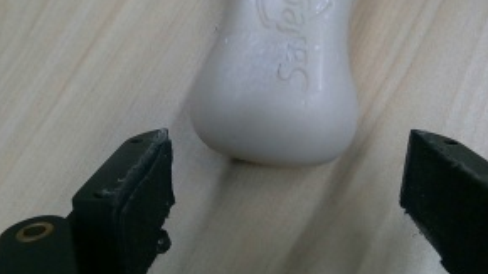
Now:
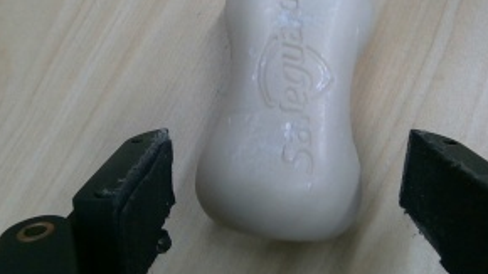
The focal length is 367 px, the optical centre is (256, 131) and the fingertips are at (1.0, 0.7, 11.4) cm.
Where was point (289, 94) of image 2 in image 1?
[286, 15]
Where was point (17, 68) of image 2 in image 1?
[16, 2]
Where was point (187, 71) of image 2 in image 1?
[186, 9]
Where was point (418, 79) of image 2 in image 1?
[417, 22]
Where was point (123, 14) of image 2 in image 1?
out of view
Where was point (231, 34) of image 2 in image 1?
out of view
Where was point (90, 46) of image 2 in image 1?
out of view
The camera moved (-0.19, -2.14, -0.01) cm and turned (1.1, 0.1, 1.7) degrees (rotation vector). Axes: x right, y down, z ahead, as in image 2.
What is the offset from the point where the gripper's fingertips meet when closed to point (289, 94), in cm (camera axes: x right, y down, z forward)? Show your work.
In image 1: (286, 15)
Lens distortion: small
Without the rotation = (286, 15) rotated by (-1.1, -0.1, -1.7) degrees = (282, 22)
Shift in y = 22 − 94 = -72 px
Pixels from centre = 22 − 131 = -109 px
Depth = (focal length × move down − pixels from centre × move ahead) ÷ shift = (367 × (-2.14) − (-109) × (-0.01)) ÷ (-72) = (-785.38 − 1.09) ÷ (-72) = -786.47 ÷ (-72) = 10.9 cm
Right of the camera = (x − centre x) × depth ÷ focal length = (289 − 256) × 10.9 ÷ 367 = 1.0 cm
Down from the camera = (y − centre y) × depth ÷ focal length = (94 − 131) × 10.9 ÷ 367 = -1.1 cm
From the fingertips = (right, down, depth) − fingertips = (1.0, -1.1, 10.9) − (1.0, 0.7, 11.4) = (0.0, -1.8, -0.5) cm
Would the fingertips close on that exact spot? no
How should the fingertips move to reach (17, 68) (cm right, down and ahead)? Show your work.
In image 1: (16, 2)
Lens distortion: small
Without the rotation = (16, 2) rotated by (-1.1, -0.1, -1.7) degrees = (13, 17)
Shift in y = 17 − 68 = -51 px
Pixels from centre = 17 − 131 = -114 px
Depth = (focal length × move down − pixels from centre × move ahead) ÷ shift = (367 × (-2.14) − (-114) × (-0.01)) ÷ (-51) = (-785.38 − 1.14) ÷ (-51) = -786.52 ÷ (-51) = 15.4 cm
Right of the camera = (x − centre x) × depth ÷ focal length = (17 − 256) × 15.4 ÷ 367 = -10.0 cm
Down from the camera = (y − centre y) × depth ÷ focal length = (68 − 131) × 15.4 ÷ 367 = -2.6 cm
From the fingertips = (right, down, depth) − fingertips = (-10.0, -2.6, 15.4) − (1.0, 0.7, 11.4) = (-11.0, -3.3, 4.0) cm
Would the fingertips close on that exact spot? no
